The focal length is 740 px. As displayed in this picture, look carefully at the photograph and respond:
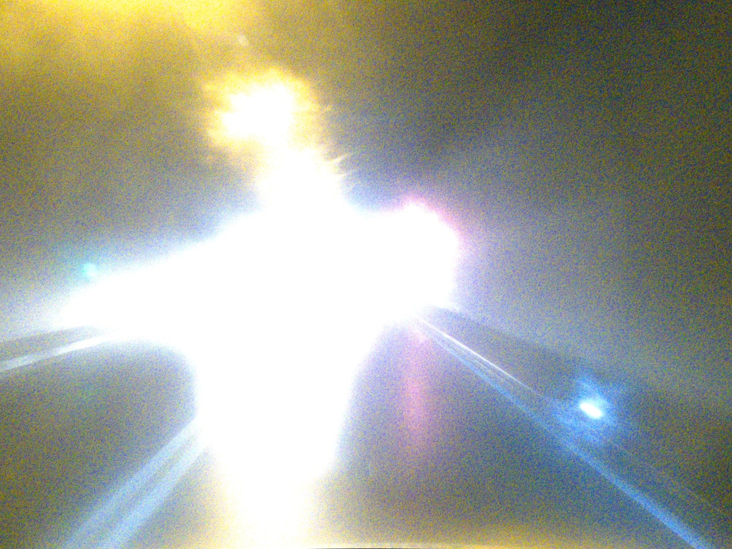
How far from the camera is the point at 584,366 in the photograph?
10.6m

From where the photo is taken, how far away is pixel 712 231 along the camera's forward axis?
7.78 metres

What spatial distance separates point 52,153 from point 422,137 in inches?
376

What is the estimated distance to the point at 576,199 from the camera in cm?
1243

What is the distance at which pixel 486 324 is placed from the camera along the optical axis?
18737 millimetres

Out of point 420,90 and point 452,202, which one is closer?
point 420,90

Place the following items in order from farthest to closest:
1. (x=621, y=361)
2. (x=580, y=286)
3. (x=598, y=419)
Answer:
(x=580, y=286), (x=621, y=361), (x=598, y=419)

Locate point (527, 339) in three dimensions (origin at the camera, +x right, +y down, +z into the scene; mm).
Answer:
(3206, 1234, 14670)

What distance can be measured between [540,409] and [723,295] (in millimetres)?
2252

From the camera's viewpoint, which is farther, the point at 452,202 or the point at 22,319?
the point at 452,202

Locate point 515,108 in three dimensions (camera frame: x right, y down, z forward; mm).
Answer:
(2948, -3106, 14510)

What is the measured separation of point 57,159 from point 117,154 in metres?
3.39

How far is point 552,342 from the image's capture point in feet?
43.1

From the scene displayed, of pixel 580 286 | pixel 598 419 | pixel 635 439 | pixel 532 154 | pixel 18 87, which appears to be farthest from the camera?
pixel 532 154

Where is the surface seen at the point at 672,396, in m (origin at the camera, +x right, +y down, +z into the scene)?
(3.33, 1.26, 8.04)

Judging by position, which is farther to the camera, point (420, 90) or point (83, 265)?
point (83, 265)

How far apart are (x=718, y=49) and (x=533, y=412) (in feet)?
13.5

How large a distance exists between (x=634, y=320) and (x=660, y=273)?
0.97 meters

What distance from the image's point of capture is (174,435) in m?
6.50

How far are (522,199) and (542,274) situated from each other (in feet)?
6.45

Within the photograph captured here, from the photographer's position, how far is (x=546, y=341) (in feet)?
44.9

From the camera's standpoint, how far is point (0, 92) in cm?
1285

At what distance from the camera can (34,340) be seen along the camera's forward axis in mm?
14588
